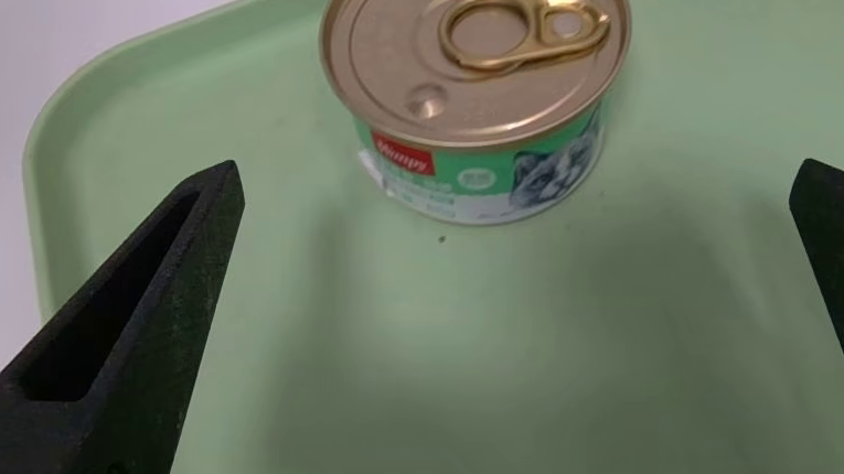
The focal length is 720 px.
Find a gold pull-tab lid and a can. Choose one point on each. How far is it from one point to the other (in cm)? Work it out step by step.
Gold pull-tab lid: pixel (566, 23), depth ≈ 15.3 cm
Can: pixel (473, 34), depth ≈ 15.6 cm
Offset in the image plane ≈ 2.0 cm
Depth offset = 15.6 - 15.3 = 0.3 cm
Straight-line distance = √(offset in the image plane² + depth offset²) = √(2.0² + 0.3²) = 2.0 cm
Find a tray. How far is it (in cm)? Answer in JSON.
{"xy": [527, 406], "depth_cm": 14.6}
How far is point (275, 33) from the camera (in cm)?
20.7
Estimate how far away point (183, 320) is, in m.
0.093
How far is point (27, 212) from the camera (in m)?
0.169
